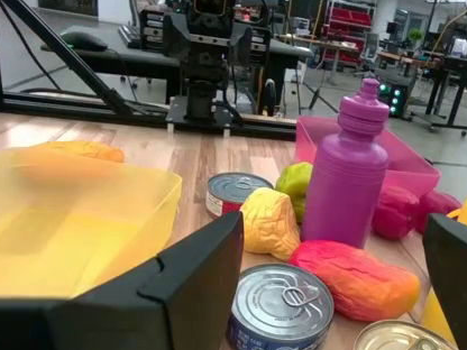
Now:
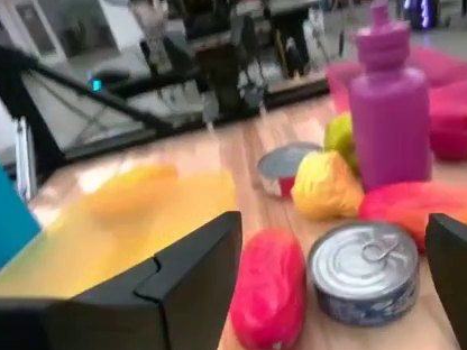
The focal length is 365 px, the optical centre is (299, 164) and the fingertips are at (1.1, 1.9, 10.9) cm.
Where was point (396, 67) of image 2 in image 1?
[366, 140]
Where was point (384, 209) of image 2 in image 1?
[315, 261]
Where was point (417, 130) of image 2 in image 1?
[366, 201]
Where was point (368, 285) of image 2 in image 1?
[280, 327]
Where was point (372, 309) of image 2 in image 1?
out of view
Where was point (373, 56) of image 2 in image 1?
[350, 122]
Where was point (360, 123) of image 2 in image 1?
[319, 177]
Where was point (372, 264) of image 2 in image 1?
[289, 308]
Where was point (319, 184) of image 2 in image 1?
[262, 219]
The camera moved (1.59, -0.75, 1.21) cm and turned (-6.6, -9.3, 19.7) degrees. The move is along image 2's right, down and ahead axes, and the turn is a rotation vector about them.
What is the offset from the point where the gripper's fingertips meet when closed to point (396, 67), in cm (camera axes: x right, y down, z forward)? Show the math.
Same point in image 1: (366, 140)
Lens distortion: small, but the parallax is too slight for a reliable depth
Estimated depth: about 32.9 cm
Right of the camera: about 8.9 cm
Down from the camera: about -8.8 cm
From the fingertips = (right, down, depth) - fingertips = (8.9, -8.8, 32.9) - (1.1, 1.9, 10.9) = (7.8, -10.7, 22.0) cm
Between the fingers? no
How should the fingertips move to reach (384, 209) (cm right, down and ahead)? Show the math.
Same point in image 1: (315, 261)
Lens distortion: small
With the camera's turn undone = (315, 261) rotated by (6.6, 9.3, -19.7) degrees = (398, 199)
Parallax in x = 398 - 384 = 14 px
Pixels from centre = 398 - 299 = 99 px
Depth = (focal length * move right - pixels from centre * move ahead) / parallax = (365 * 1.59 - 99 * 1.21) / 14 = (580.35 - 119.79) / 14 = 460.56 / 14 = 32.9 cm
Right of the camera = (x - centre x) * depth / focal length = (384 - 299) * 32.9 / 365 = 7.7 cm
Down from the camera = (y - centre y) * depth / focal length = (209 - 164) * 32.9 / 365 = 4.1 cm
From the fingertips = (right, down, depth) - fingertips = (7.7, 4.1, 32.9) - (1.1, 1.9, 10.9) = (6.6, 2.2, 22.0) cm
Between the fingers? no
